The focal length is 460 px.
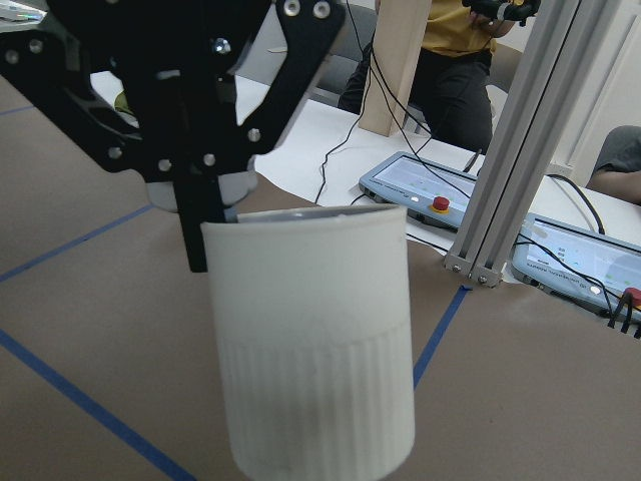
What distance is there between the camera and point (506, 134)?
47.7 centimetres

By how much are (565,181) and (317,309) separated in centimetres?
113.3

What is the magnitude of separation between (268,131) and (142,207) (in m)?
0.47

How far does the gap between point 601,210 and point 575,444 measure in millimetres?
783

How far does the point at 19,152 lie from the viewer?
69.0 centimetres

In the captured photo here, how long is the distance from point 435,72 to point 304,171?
0.77 metres

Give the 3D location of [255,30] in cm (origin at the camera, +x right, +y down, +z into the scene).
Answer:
(-2.5, -8.0, 17.7)

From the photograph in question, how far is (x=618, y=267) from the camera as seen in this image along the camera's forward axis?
785 millimetres

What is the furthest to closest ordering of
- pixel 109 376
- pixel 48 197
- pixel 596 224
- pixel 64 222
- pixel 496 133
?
pixel 596 224, pixel 48 197, pixel 64 222, pixel 496 133, pixel 109 376

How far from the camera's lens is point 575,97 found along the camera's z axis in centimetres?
43.5

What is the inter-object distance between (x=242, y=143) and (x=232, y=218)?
34mm

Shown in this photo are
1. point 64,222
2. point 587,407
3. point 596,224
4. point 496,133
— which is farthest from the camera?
point 596,224

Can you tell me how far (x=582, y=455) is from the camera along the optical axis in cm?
38.9

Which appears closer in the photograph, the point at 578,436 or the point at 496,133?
the point at 578,436

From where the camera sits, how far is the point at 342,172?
3.326ft

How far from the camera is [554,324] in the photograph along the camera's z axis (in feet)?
1.72

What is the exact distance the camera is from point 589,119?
2104 mm

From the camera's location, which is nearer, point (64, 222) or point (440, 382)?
point (440, 382)

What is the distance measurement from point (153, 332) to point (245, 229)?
30.2cm

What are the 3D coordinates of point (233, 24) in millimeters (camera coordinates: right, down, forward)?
(-33, -82, 176)

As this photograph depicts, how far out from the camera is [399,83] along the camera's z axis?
45.78 inches

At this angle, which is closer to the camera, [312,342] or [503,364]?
[312,342]

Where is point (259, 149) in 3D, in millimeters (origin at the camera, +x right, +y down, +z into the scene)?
(-26, -37, 194)
